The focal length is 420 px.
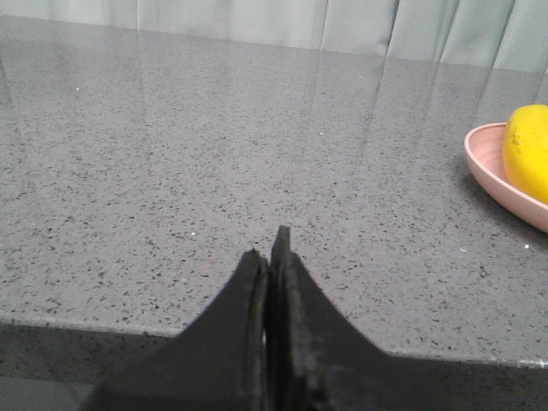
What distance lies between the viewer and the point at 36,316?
17.8cm

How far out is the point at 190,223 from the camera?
0.806ft

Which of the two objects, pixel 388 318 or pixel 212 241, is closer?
pixel 388 318

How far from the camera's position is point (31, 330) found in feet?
0.574

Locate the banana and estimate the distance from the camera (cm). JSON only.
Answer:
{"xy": [530, 150], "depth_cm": 29.4}

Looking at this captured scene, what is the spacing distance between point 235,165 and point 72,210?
0.382ft

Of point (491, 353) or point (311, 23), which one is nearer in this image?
point (491, 353)

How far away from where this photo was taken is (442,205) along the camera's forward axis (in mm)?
294

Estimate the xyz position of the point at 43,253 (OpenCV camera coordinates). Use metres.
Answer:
(-0.116, 0.034, 0.212)

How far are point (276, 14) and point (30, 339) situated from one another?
2.107ft

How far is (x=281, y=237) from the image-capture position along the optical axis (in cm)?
12.6

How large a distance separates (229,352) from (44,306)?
150 millimetres

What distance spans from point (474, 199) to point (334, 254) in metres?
0.136

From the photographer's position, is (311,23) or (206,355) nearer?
(206,355)

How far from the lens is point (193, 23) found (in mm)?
713

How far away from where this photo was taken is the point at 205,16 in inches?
27.86

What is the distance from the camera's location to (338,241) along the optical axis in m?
0.245

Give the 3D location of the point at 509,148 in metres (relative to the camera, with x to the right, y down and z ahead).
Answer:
(0.174, -0.028, 0.314)
